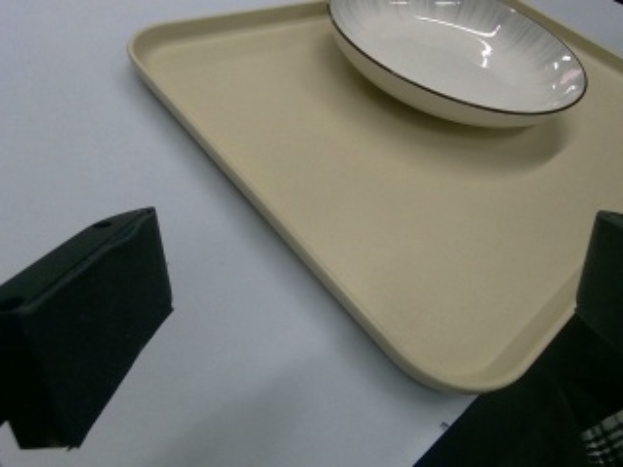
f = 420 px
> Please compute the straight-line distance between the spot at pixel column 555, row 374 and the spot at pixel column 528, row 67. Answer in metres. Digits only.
0.244
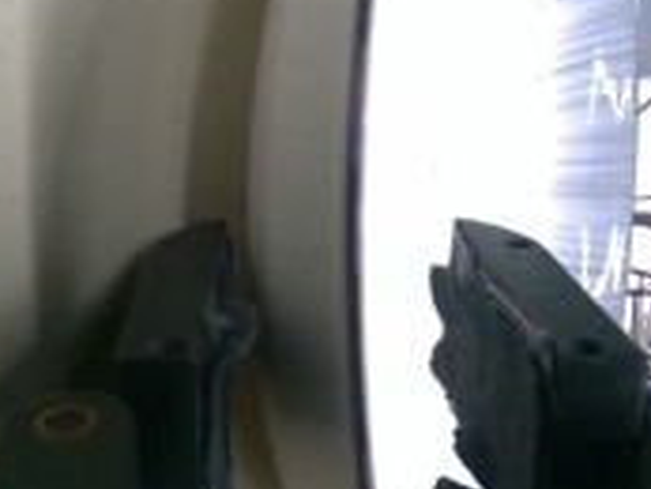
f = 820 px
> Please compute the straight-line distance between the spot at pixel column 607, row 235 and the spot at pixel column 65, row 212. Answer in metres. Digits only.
0.183
